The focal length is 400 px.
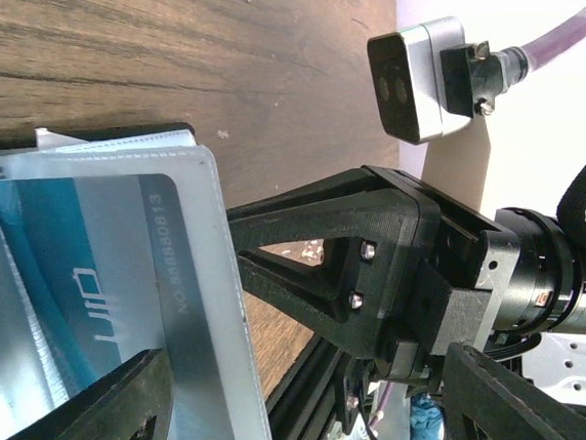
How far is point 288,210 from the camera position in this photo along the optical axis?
5.92 inches

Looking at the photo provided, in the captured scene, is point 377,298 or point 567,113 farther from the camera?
point 567,113

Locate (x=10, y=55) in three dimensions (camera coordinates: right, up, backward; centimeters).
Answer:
(-7.3, 4.2, -10.6)

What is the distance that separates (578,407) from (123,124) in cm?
39.9

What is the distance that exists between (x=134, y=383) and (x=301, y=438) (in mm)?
254

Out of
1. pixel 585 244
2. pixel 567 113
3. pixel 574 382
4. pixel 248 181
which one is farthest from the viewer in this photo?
pixel 567 113

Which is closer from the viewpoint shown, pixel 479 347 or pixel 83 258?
pixel 83 258

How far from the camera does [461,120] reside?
5.68 inches

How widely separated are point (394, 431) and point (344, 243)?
0.568 m

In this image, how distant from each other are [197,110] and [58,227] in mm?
96

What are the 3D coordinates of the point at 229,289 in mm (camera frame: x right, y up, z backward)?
(-13, -15, -85)

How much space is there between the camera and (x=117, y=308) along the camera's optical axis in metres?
0.094

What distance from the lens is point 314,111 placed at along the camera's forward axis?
0.298 m

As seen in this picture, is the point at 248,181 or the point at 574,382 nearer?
the point at 248,181

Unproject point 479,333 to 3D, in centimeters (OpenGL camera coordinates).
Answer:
(6.4, -3.9, -13.4)

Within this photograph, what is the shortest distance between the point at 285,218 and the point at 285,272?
0.032m

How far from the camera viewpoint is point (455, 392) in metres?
0.073

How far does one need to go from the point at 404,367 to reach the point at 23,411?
12.0 centimetres

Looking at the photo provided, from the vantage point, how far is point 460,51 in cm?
13.2

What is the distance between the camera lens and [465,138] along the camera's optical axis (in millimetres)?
153

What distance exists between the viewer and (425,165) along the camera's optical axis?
0.589ft

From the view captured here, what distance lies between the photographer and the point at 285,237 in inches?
5.81

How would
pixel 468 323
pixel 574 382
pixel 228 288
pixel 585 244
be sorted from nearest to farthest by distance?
pixel 228 288 < pixel 468 323 < pixel 585 244 < pixel 574 382
